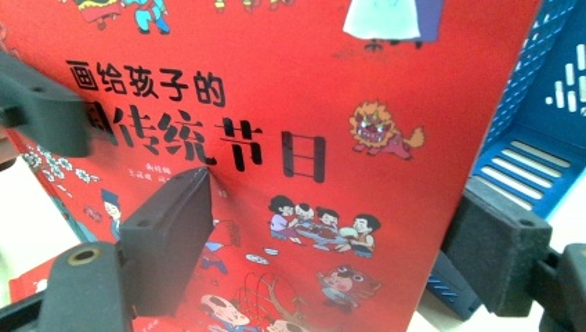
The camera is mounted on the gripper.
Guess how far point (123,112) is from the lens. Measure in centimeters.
Roughly 9.1 cm.

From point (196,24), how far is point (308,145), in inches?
1.5 in

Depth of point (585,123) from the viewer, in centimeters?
I'd say 31.6 cm.

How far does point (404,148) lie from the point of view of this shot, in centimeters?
About 6.7 cm from the camera.

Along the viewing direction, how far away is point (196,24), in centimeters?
6.5 cm or so.

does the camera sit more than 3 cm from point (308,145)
Yes

